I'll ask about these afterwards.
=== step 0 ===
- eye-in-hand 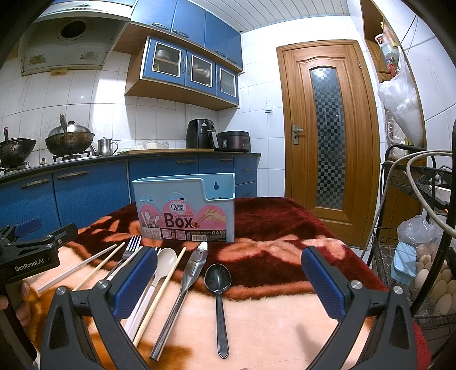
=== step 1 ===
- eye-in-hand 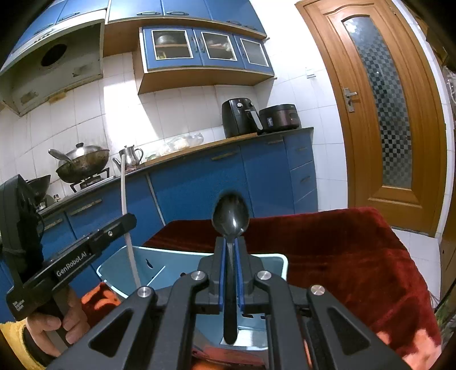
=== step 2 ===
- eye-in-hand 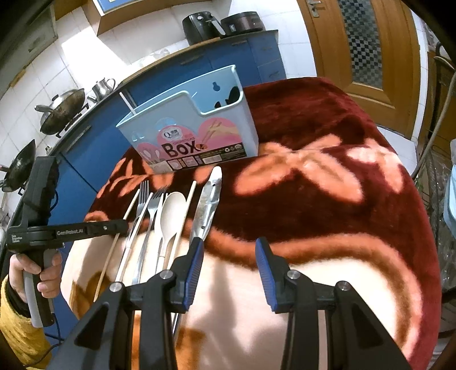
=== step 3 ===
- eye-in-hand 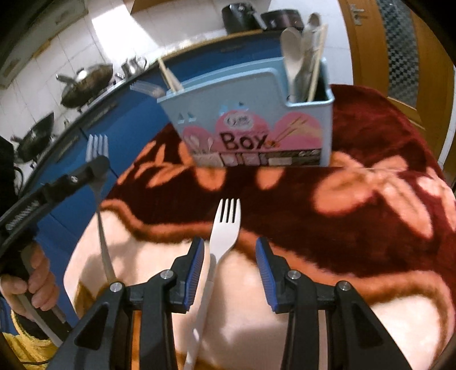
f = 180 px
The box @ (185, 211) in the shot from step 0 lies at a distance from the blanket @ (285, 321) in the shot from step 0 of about 22 centimeters.
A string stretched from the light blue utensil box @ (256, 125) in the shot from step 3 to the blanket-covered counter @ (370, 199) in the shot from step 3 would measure 13 centimeters.
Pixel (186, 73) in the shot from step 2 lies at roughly 69 centimeters from the camera.
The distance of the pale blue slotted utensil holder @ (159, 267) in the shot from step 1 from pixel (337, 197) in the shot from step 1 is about 148 centimeters.
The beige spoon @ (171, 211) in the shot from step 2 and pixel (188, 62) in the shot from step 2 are 84 centimeters apart.
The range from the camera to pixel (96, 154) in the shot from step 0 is 92 centimeters.
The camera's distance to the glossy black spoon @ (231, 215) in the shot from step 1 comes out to 14 centimeters.
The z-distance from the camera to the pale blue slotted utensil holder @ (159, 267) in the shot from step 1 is 18 centimeters.
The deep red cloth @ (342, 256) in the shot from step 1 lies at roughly 22 centimeters from the camera.
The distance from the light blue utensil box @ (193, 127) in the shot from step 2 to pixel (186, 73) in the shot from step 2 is 74 centimeters.
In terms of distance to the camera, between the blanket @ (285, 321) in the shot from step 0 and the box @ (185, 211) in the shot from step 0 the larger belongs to the box.
